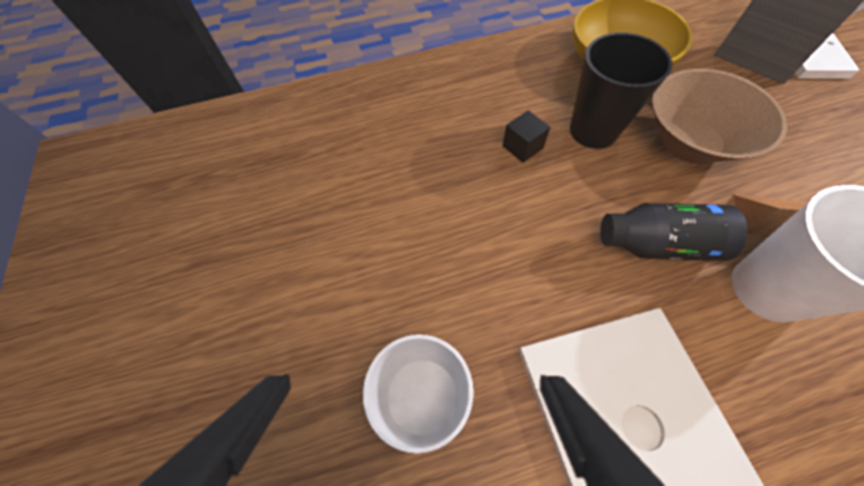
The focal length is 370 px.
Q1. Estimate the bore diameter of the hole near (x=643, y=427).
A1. 30mm

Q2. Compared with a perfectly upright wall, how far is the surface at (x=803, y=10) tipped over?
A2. 0 deg

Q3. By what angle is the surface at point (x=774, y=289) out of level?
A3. 82 deg

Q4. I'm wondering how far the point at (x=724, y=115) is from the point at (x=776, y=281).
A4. 214mm

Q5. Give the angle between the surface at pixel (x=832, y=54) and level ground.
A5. 0 deg

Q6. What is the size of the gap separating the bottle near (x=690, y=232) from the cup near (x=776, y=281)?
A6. 10mm

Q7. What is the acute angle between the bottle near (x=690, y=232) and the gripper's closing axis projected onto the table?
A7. 3 deg

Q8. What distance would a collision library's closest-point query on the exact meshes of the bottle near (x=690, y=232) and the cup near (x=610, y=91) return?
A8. 89mm

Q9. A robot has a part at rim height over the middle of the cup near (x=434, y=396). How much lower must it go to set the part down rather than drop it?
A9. 47mm

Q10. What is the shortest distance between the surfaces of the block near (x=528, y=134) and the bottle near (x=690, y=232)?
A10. 103mm

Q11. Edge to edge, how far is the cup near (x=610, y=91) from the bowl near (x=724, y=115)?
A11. 11mm

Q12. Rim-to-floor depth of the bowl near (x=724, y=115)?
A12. 40mm

